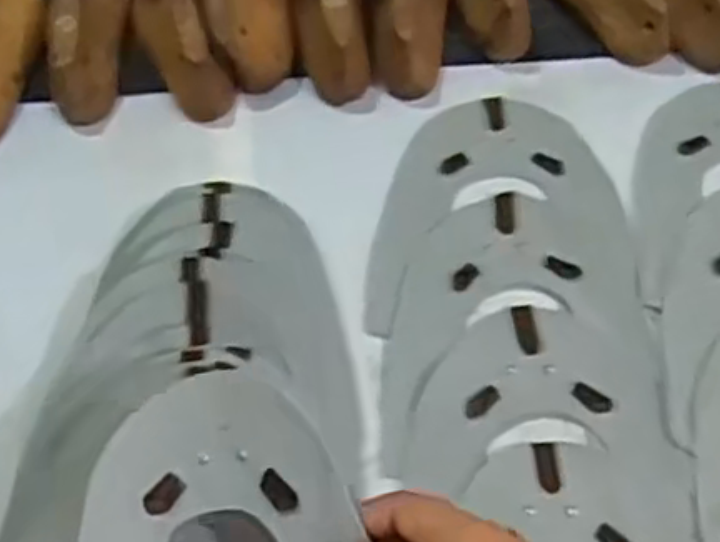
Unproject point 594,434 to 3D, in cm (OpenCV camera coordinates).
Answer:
(11.8, 8.2, 55.2)

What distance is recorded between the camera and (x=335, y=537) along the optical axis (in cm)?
46.8

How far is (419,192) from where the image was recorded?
2.107 feet

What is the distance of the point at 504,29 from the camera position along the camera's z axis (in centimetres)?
67.9

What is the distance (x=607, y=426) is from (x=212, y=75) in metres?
0.31

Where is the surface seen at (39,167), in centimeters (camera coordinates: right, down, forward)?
(-19.5, -6.3, 67.6)

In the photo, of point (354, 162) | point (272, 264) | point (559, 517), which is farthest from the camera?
point (354, 162)

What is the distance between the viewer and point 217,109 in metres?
0.68

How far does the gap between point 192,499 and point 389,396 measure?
0.436 ft

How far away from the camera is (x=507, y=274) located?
1.991 ft

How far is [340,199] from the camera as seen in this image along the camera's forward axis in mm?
645

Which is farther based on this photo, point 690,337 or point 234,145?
point 234,145

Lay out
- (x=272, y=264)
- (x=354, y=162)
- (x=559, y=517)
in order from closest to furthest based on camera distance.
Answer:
1. (x=559, y=517)
2. (x=272, y=264)
3. (x=354, y=162)

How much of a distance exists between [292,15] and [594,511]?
0.36 meters

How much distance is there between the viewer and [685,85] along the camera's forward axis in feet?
2.24

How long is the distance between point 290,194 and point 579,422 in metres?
0.22

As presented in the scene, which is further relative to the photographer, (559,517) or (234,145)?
(234,145)

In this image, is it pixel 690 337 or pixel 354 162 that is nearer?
pixel 690 337

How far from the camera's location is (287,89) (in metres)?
0.70

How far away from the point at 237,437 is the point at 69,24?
1.023 ft

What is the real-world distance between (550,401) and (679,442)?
0.07 meters

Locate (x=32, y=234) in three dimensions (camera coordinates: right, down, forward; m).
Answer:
(-0.191, -0.022, 0.648)

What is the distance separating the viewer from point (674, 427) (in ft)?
1.81
